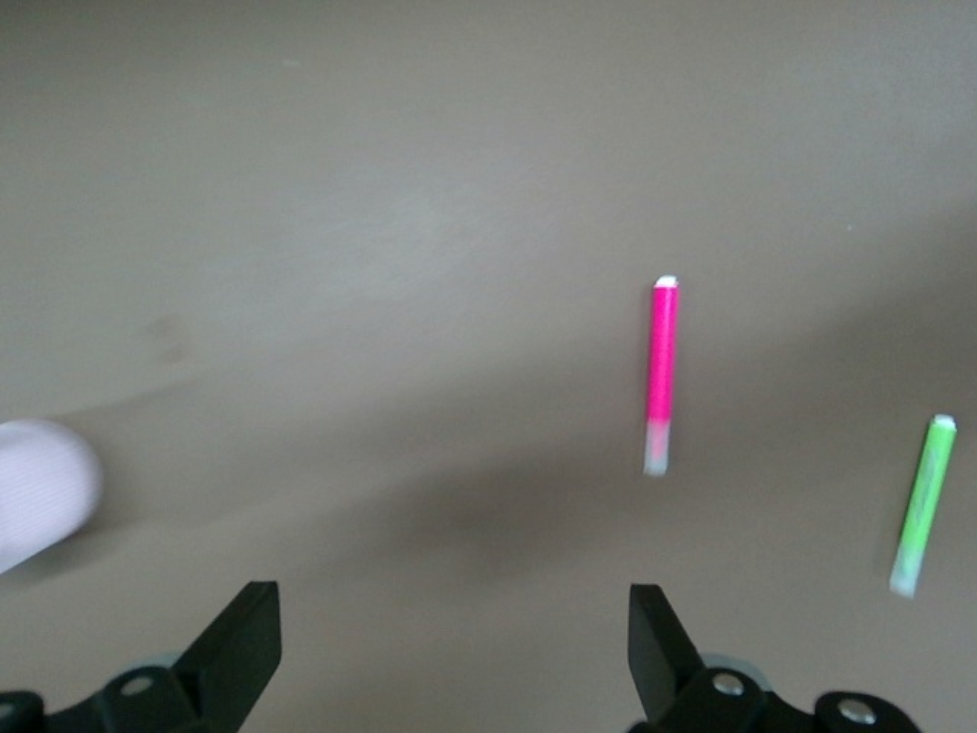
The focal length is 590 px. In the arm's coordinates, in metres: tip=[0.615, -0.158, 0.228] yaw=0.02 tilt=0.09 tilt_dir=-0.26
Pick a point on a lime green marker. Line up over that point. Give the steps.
Lime green marker: at (941, 434)
Spot straight below the gripper: (446, 429)
Gap right in the picture ≈ 0.356 m
Gap up in the picture ≈ -0.018 m
Picture right, in the arm's axes = (cos(yaw), sin(yaw)) = (cos(0.02), sin(0.02)) = (1.000, 0.020)
Picture up, in the arm's axes = (-sin(yaw), cos(yaw)) = (-0.020, 1.000)
Move = gap right · picture right + gap up · picture up = 0.356 · (1.000, 0.020) + (-0.018) · (-0.020, 1.000) = (0.356, -0.011) m
Goal = tip + move = (0.615, -0.158) + (0.356, -0.011) = (0.971, -0.169) m
Distance to move = √(0.356² + (-0.011)²) = 0.356 m
Lined up to begin with (within 0.02 m)? 0.356 ≥ 0.02, so no
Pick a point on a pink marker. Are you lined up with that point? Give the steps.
Pink marker: at (666, 289)
Spot straight below the gripper: (446, 429)
Gap right in the picture ≈ 0.147 m
Gap up in the picture ≈ 0.089 m
Picture right, in the arm's axes = (cos(yaw), sin(yaw)) = (cos(0.02), sin(0.02)) = (1.000, 0.020)
Picture up, in the arm's axes = (-sin(yaw), cos(yaw)) = (-0.020, 1.000)
Move = gap right · picture right + gap up · picture up = 0.147 · (1.000, 0.020) + 0.089 · (-0.020, 1.000) = (0.145, 0.092) m
Goal = tip + move = (0.615, -0.158) + (0.145, 0.092) = (0.760, -0.066) m
Distance to move = √(0.145² + 0.092²) = 0.172 m
Lined up (within 0.02 m)? 0.172 ≥ 0.02, so no
